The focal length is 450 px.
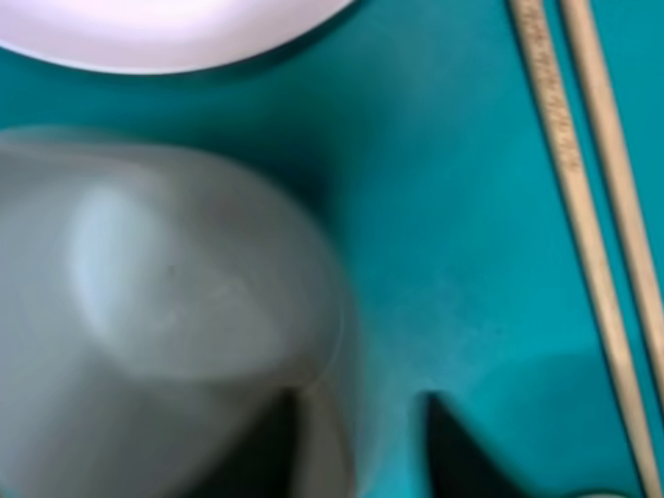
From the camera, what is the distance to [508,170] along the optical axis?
5.44 inches

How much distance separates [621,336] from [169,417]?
151 mm

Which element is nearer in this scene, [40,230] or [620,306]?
[40,230]

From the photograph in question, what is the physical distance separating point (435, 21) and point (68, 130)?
11.4cm

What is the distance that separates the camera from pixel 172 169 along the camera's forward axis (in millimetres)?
137

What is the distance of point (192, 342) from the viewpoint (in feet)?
0.495

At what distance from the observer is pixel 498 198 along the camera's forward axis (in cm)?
14.1

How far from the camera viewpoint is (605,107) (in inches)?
5.04

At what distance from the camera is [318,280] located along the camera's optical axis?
0.149 m

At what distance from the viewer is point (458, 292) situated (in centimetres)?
15.0

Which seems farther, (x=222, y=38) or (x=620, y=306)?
(x=620, y=306)

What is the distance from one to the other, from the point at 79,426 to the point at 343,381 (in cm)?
8.1

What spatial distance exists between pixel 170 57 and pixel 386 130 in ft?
0.206

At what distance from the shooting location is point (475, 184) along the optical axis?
5.51 inches

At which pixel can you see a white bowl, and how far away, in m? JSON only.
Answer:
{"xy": [126, 305], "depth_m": 0.146}

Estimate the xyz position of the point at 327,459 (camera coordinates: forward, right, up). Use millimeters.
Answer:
(170, -2, -80)

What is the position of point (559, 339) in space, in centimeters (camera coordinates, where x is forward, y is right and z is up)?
(15.3, 8.0, -3.2)
